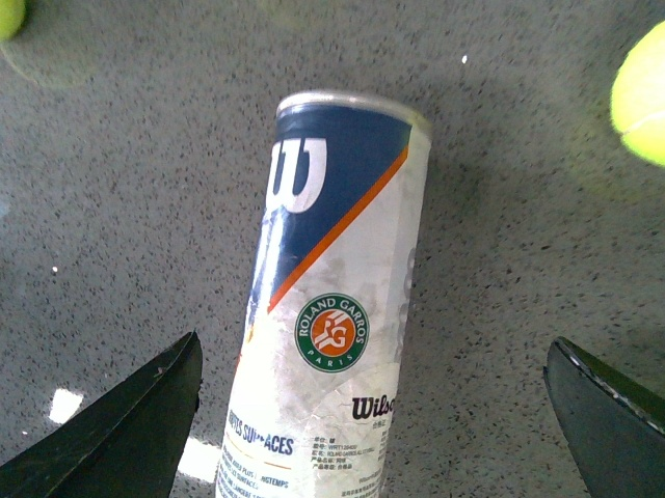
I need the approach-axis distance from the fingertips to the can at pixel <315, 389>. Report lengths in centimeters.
3.5 centimeters
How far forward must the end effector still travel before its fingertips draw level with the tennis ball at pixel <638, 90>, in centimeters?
10.3 centimeters
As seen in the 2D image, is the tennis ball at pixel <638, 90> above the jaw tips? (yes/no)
yes
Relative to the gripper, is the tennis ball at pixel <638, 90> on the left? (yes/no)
no
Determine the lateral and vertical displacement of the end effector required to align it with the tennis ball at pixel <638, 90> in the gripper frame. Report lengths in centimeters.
right 11.7 centimeters, then up 4.4 centimeters
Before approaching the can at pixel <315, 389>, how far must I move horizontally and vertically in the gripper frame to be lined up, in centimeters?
left 1.5 centimeters, then down 5.4 centimeters
